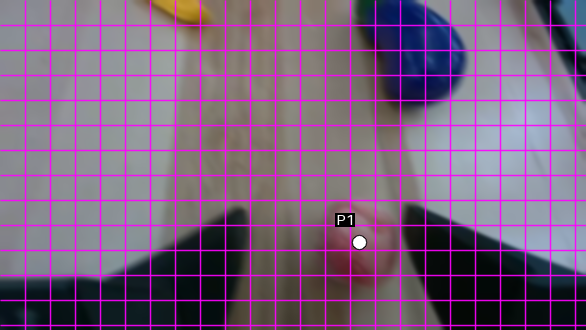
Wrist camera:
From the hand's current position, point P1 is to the right.
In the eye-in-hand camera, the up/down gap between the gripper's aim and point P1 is 0.001 m down.
